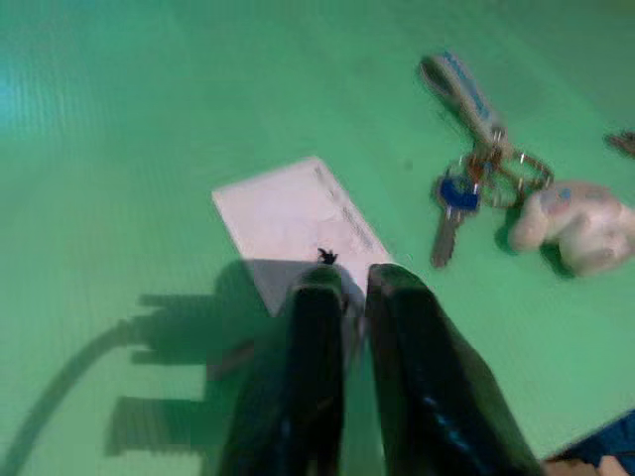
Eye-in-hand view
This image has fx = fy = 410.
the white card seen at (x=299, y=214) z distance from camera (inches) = 6.6
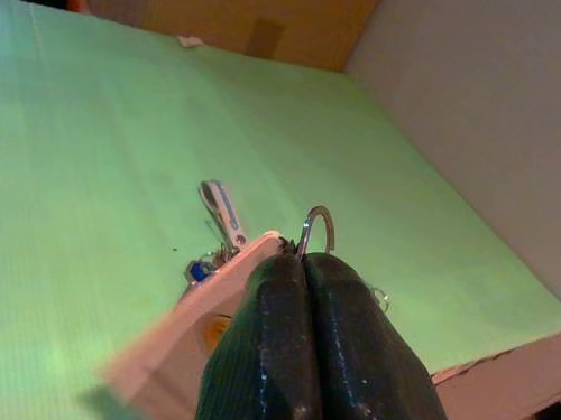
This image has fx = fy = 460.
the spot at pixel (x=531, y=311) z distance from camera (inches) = 18.0
